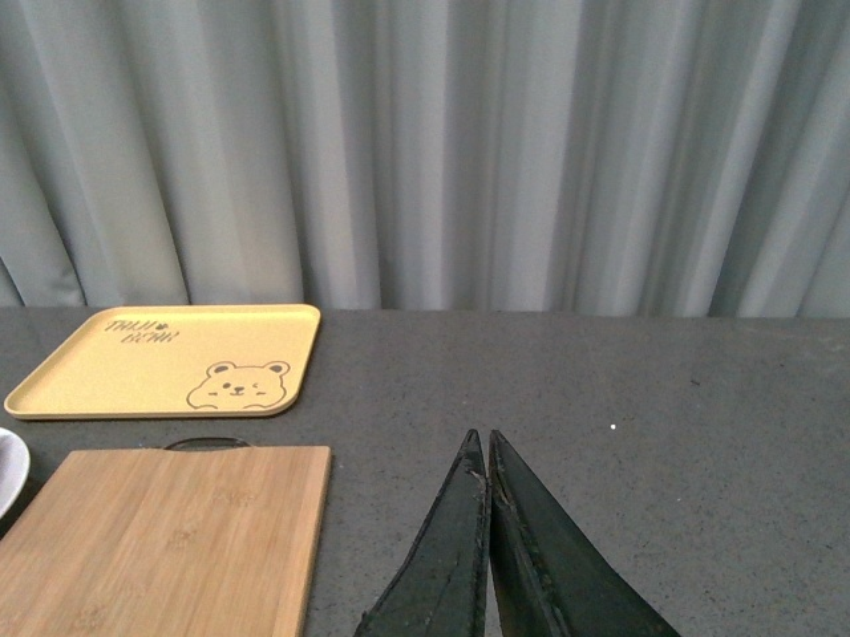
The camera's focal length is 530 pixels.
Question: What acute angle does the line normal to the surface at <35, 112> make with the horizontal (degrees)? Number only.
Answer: 0

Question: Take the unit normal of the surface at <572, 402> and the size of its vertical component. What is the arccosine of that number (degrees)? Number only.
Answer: 0

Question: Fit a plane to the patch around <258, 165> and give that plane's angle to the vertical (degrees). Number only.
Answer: 2

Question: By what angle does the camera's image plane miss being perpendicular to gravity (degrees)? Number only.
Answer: 61

